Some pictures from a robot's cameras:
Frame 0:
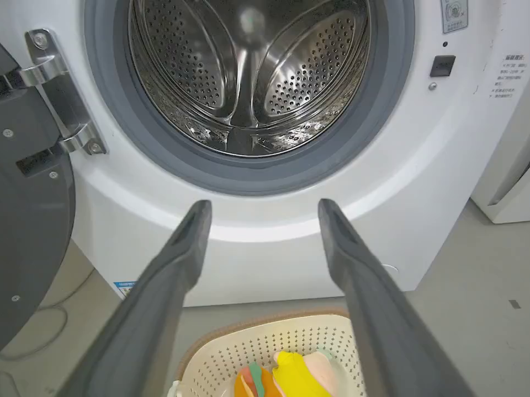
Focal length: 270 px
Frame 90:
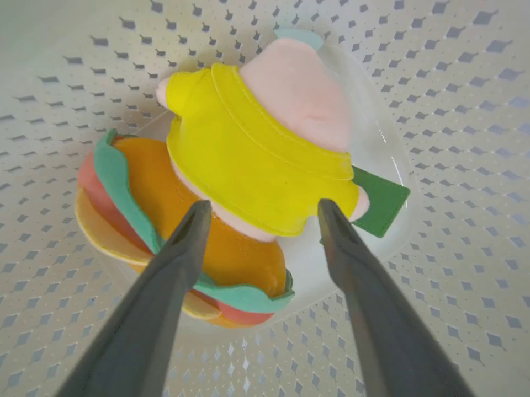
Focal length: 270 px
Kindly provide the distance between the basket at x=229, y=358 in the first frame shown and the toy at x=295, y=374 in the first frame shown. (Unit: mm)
roughly 111 millimetres
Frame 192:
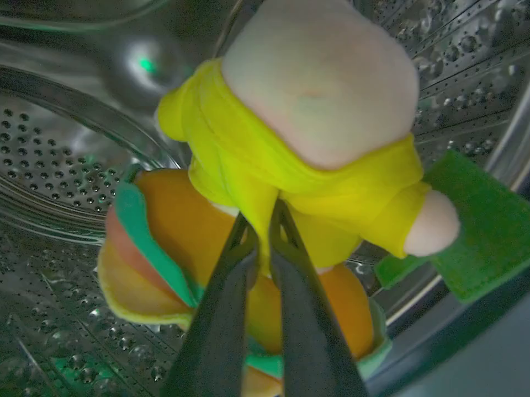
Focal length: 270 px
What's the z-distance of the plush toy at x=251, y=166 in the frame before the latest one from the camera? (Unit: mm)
roughly 137 millimetres
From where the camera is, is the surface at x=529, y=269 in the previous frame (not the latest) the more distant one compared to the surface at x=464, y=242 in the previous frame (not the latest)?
no
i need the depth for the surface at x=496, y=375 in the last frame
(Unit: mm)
roughly 124 millimetres
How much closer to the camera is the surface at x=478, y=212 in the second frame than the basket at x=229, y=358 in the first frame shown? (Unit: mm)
296 millimetres
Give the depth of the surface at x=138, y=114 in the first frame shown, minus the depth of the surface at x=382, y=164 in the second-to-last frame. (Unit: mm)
113 millimetres
